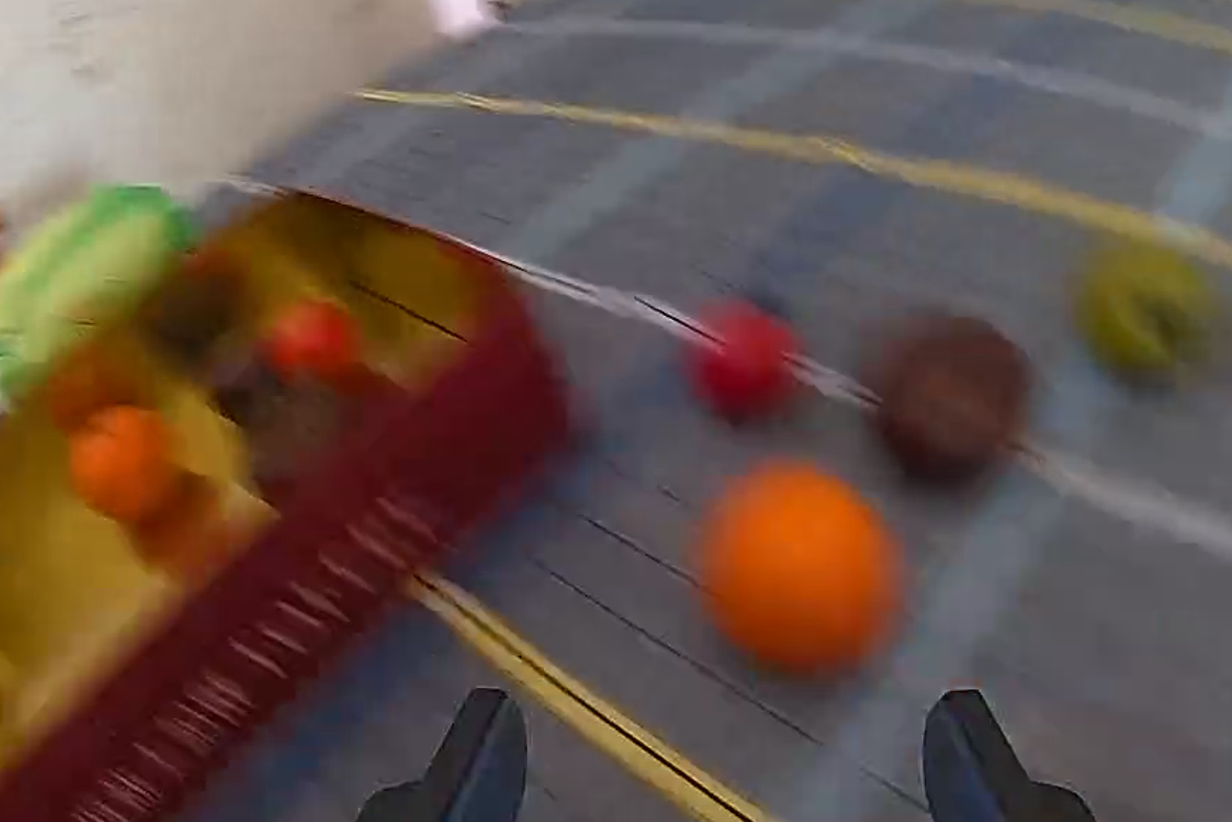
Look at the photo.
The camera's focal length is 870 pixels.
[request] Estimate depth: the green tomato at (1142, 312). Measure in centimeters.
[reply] 19.3 centimeters
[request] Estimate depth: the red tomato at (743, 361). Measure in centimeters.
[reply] 21.6 centimeters
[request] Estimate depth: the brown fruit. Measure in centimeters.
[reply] 18.9 centimeters
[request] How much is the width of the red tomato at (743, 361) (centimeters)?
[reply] 2.8 centimeters
